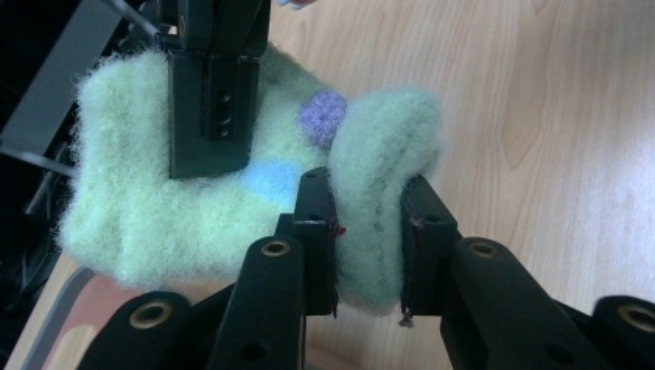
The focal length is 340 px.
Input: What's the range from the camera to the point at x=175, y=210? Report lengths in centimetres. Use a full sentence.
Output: Measured from the camera, the point at x=175, y=210 is 9.1 centimetres away.
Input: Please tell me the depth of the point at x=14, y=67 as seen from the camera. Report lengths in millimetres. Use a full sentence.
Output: The point at x=14, y=67 sits 1396 millimetres from the camera.
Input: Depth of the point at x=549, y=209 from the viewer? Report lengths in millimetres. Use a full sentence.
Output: The point at x=549, y=209 has a depth from the camera of 201 millimetres.
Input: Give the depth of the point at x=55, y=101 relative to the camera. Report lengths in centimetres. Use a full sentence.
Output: Seen from the camera, the point at x=55, y=101 lies at a depth of 140.8 centimetres.
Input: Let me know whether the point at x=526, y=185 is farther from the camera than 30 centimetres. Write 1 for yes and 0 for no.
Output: 0
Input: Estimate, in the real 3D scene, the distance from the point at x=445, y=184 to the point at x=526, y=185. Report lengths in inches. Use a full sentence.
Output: The point at x=445, y=184 and the point at x=526, y=185 sit about 1.9 inches from each other.
